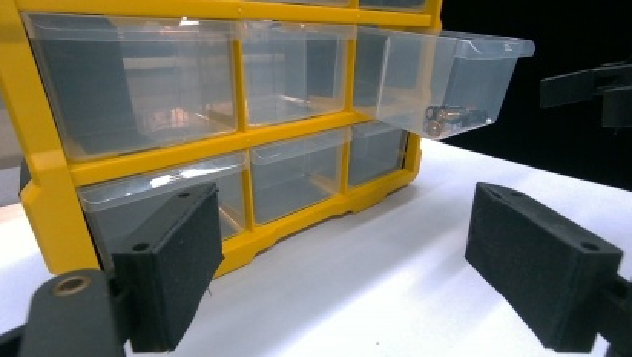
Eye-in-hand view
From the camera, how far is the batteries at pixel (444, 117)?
Estimated at 27 cm.
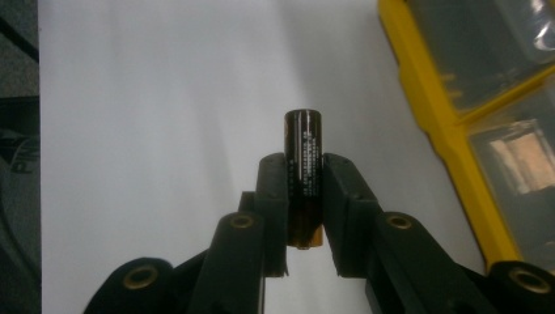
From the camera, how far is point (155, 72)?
Estimated at 21 cm.
